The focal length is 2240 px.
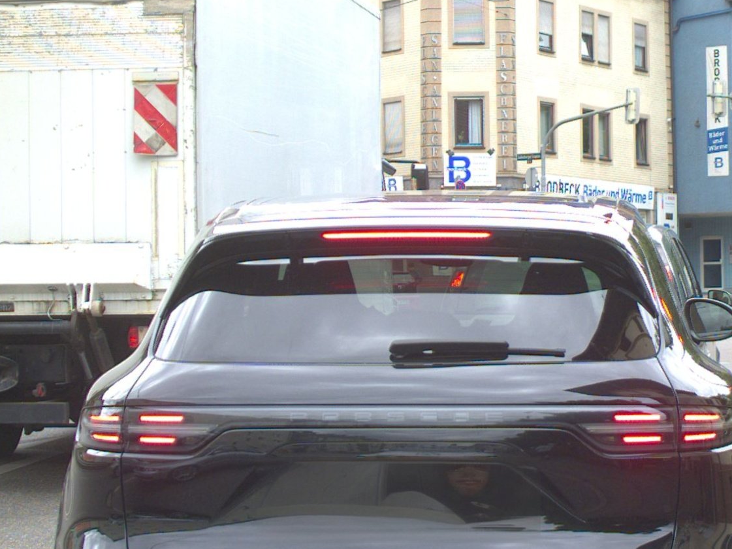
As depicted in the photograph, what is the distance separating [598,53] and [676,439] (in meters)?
67.8

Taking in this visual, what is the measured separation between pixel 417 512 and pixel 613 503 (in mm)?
506

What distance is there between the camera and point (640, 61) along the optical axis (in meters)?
75.2

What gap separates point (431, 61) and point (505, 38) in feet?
8.01

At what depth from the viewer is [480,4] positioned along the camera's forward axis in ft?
227

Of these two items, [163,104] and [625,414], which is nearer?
[625,414]

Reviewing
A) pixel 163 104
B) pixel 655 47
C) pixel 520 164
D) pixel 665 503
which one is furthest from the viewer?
pixel 655 47

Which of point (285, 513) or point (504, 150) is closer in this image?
point (285, 513)

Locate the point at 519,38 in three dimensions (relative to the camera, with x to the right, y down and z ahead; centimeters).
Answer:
(473, -724, 6896)

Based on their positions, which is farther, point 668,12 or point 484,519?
point 668,12

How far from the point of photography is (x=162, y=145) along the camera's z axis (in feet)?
42.0

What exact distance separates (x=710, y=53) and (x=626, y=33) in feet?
16.6

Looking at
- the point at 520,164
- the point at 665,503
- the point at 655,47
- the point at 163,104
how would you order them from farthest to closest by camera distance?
1. the point at 655,47
2. the point at 520,164
3. the point at 163,104
4. the point at 665,503

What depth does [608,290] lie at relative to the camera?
5.50 meters

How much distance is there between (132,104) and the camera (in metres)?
12.8

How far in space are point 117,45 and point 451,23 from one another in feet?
186

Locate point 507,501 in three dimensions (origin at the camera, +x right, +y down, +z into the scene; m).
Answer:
(0.35, 0.56, 5.57)

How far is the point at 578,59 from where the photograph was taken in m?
71.6

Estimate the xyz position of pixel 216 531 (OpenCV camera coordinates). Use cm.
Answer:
(-38, 65, 571)

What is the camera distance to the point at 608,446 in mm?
5561

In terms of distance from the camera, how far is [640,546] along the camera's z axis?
5.51 meters

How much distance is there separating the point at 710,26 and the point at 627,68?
17.8ft

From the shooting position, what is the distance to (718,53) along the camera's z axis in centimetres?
7794
